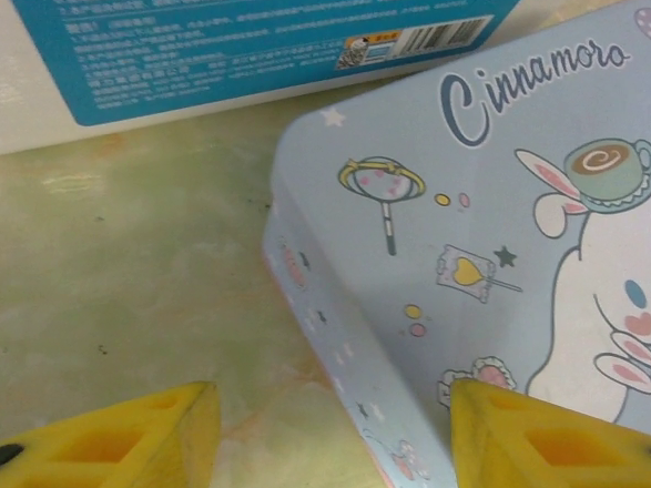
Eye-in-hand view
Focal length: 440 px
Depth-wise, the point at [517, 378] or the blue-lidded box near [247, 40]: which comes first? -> the point at [517, 378]
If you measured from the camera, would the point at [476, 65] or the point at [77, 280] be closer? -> the point at [476, 65]
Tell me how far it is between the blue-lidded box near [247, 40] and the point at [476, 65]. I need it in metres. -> roughly 0.073 m
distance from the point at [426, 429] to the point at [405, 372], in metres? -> roughly 0.013 m
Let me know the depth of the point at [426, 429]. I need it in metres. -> roughly 0.094 m
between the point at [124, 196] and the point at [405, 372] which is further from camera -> the point at [124, 196]
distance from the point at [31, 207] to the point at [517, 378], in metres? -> roughly 0.169 m
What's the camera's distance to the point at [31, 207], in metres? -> roughly 0.158 m
